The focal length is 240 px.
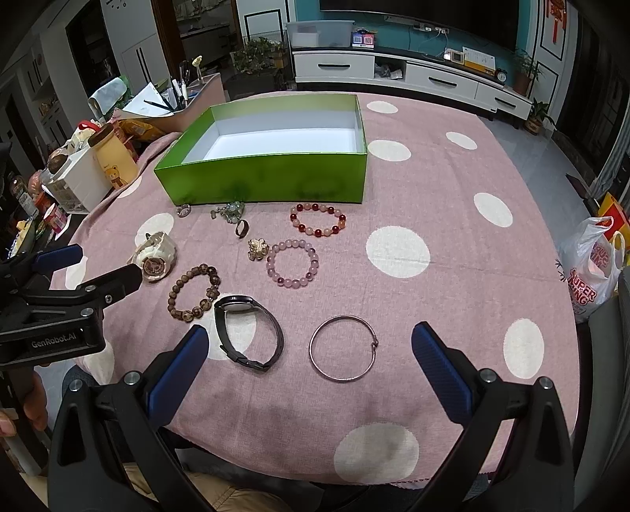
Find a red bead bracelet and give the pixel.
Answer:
(317, 219)

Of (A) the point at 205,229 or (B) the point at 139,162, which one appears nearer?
(A) the point at 205,229

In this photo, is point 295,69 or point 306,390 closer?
point 306,390

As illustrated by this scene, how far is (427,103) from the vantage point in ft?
1.572

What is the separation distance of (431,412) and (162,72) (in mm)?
3084

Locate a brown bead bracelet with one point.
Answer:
[194,292]

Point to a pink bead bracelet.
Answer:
[292,264]

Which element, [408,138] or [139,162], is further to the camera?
[139,162]

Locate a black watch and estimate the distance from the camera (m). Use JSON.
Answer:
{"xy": [248, 333], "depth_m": 0.215}

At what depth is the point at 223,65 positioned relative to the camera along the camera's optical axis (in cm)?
262.4

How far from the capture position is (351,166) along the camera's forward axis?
0.248 m

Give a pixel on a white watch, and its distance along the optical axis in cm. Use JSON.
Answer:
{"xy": [154, 258], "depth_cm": 23.5}

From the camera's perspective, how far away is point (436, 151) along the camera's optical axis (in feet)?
1.178

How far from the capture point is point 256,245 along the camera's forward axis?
254mm

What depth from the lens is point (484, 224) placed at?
26.7 centimetres

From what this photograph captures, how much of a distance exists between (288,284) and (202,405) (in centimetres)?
14.8

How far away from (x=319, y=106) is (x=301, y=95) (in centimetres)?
3.8

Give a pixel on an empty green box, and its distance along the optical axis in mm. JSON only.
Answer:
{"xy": [268, 185], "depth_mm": 283}

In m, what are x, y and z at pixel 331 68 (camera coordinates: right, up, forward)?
(0.150, 1.395, 1.406)

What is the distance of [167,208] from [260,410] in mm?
313

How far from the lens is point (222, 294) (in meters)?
0.238

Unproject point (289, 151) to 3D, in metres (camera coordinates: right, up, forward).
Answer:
(-0.036, 0.171, 0.369)

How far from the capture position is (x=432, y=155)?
0.352m
